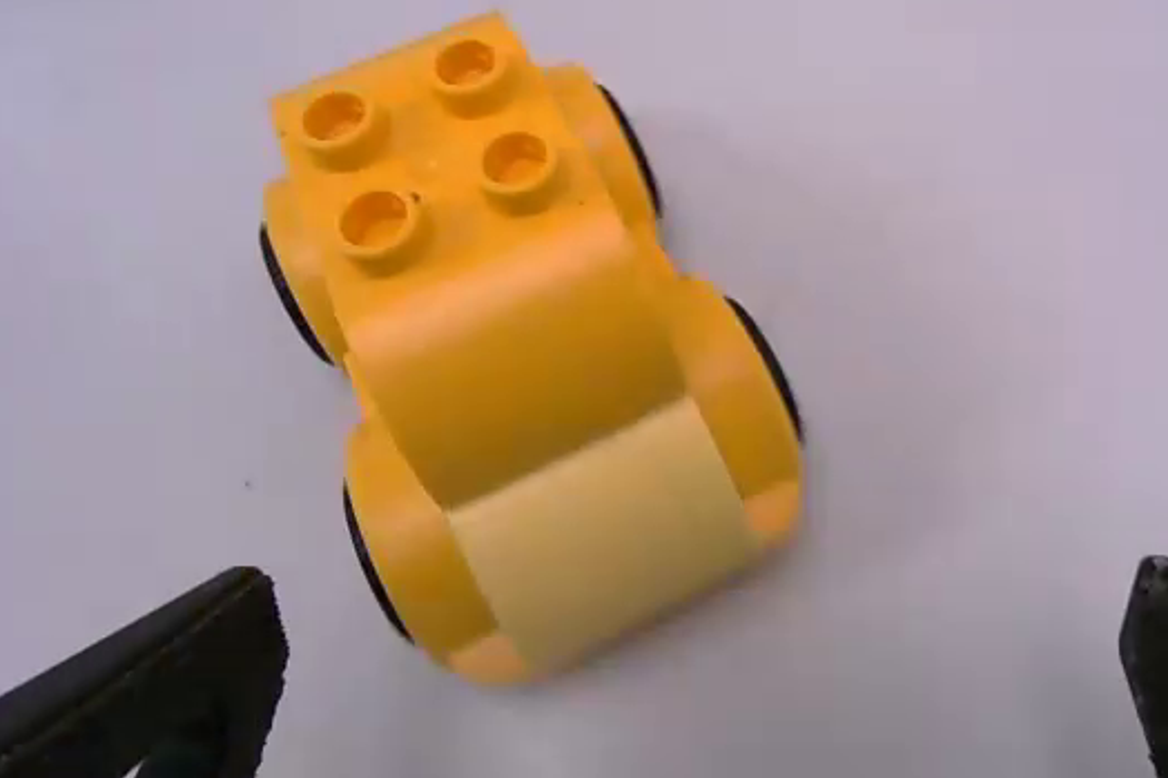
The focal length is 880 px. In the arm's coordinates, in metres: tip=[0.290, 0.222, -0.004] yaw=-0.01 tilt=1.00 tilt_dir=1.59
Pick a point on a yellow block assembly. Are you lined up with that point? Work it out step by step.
Yellow block assembly: pixel (573, 446)
Where the gripper would land if lowered vertically: (712, 660)
Gap right in the image ~ -0.014 m
Gap up in the image ~ 0.018 m
Image right, in the arm's axes = (cos(yaw), sin(yaw)) = (cos(-0.01), sin(-0.01)) = (1.000, -0.010)
Image up, in the arm's axes = (-sin(yaw), cos(yaw)) = (0.010, 1.000)
Move = gap right * image right + gap up * image up = -0.014 * (1.000, -0.010) + 0.018 * (0.010, 1.000) = (-0.014, 0.018) m
New position = tip + move = (0.290, 0.222) + (-0.014, 0.018) = (0.276, 0.240) m
Distance to move = sqrt((-0.014)**2 + 0.018**2) = 0.023 m
Lined up (within 0.02 m)? 0.023 >= 0.02, so no
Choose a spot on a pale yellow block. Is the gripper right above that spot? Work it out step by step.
Pale yellow block: pixel (618, 531)
Where the gripper would land if lowered vertically: (712, 660)
Gap right in the image ~ -0.010 m
Gap up in the image ~ 0.010 m
Image right, in the arm's axes = (cos(yaw), sin(yaw)) = (cos(-0.01), sin(-0.01)) = (1.000, -0.010)
Image up, in the arm's axes = (-sin(yaw), cos(yaw)) = (0.010, 1.000)
Move = gap right * image right + gap up * image up = -0.010 * (1.000, -0.010) + 0.010 * (0.010, 1.000) = (-0.010, 0.010) m
New position = tip + move = (0.290, 0.222) + (-0.010, 0.010) = (0.280, 0.232) m
Distance to move = sqrt((-0.010)**2 + 0.010**2) = 0.014 m
Lined up (within 0.02 m)? 0.014 < 0.02, so yes
